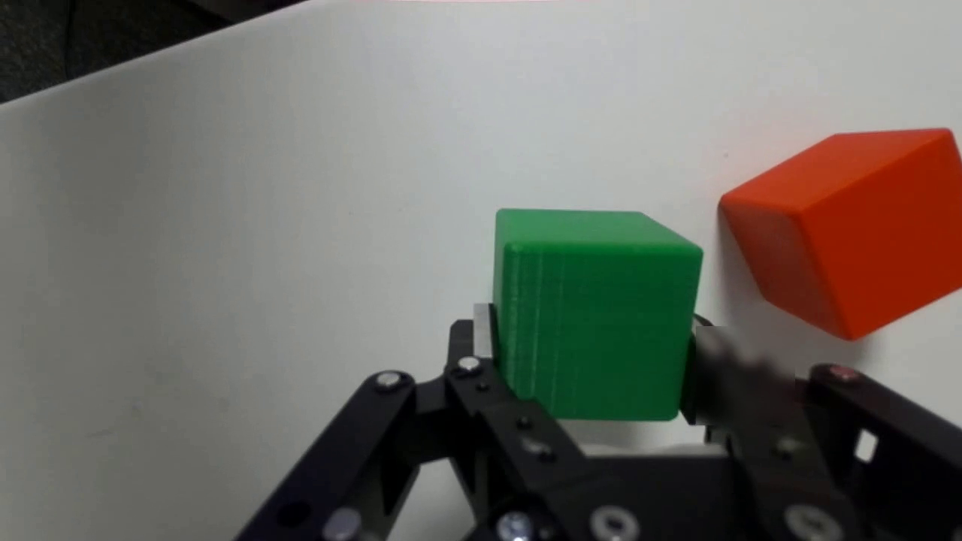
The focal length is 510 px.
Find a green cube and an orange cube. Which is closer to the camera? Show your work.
Green cube: pixel (596, 269), depth ≈ 13.2 cm
Orange cube: pixel (843, 219), depth ≈ 15.2 cm
Comparison: 13.2 < 15.2
Answer: green cube
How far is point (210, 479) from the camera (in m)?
0.227
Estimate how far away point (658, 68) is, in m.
0.190
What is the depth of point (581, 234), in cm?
14.1
